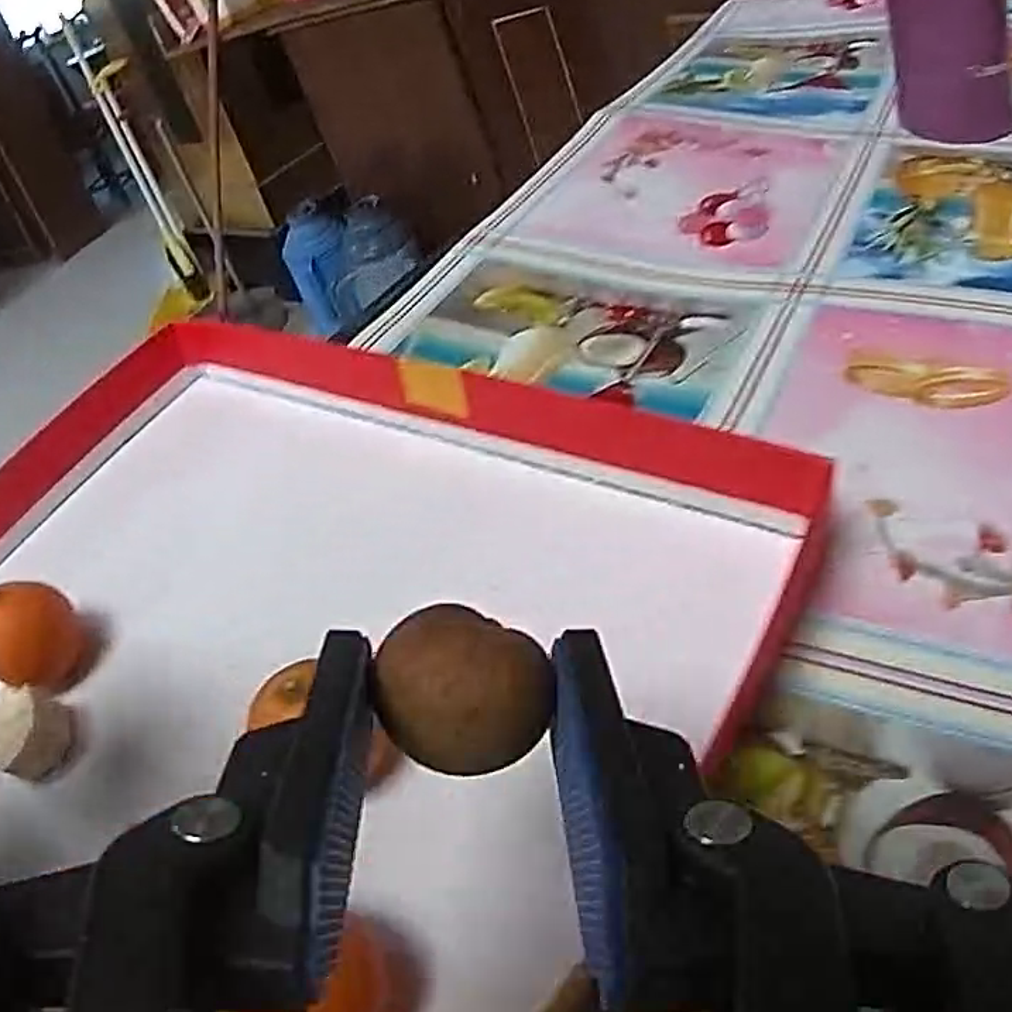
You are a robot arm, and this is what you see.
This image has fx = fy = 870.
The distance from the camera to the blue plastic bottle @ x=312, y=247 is 1.716 metres.
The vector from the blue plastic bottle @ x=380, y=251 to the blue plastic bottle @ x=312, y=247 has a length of 0.175 metres.
